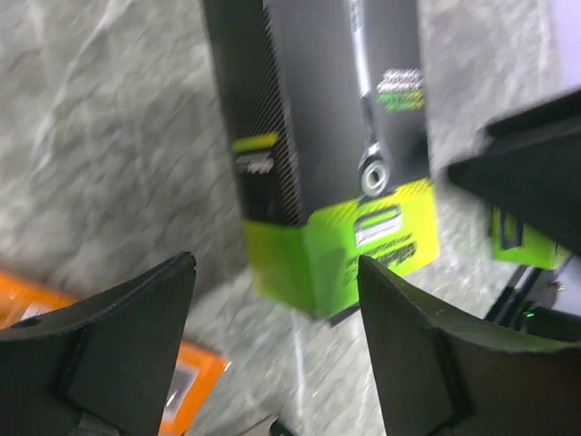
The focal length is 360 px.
If the image were mirrored left to right before planning, on which side, left or right, would the orange pack at x=24, y=299 appear? -> Right
If the orange pack at x=24, y=299 were nudged slightly to the left in the image, would the gap between it and the black-and-lime pack at x=320, y=76 in the photo shrink? -> No
